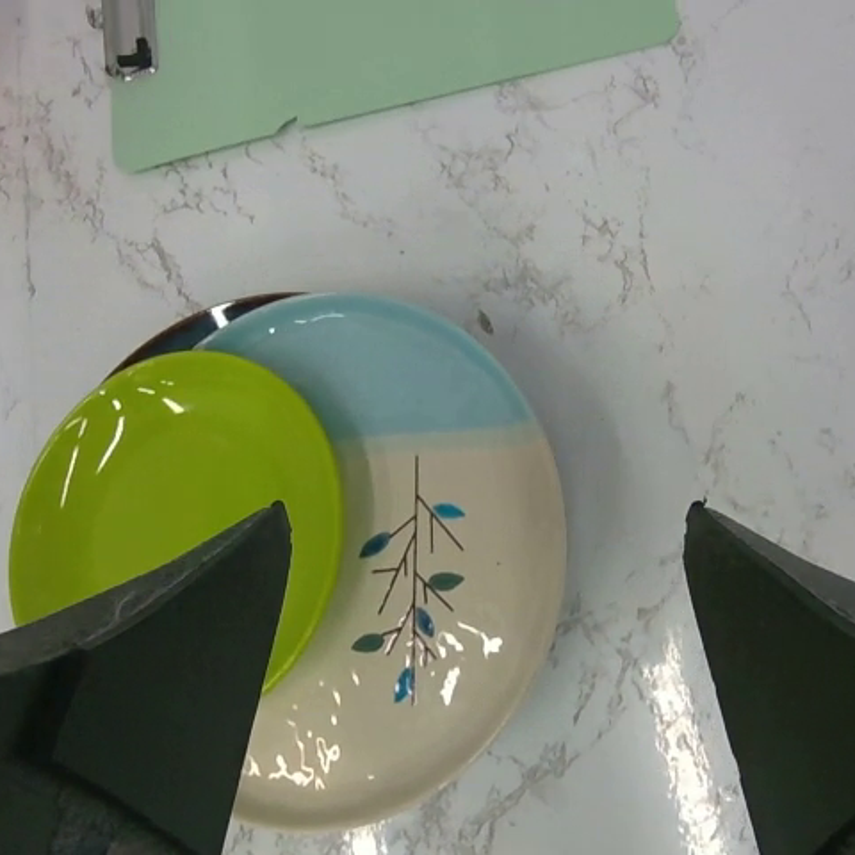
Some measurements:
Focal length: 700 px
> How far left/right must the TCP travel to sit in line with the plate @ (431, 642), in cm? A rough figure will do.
Left: 2 centimeters.
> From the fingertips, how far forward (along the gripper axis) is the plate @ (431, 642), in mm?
25 millimeters.
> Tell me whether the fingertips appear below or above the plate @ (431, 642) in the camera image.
Above.
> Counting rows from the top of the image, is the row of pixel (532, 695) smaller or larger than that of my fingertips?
Larger.
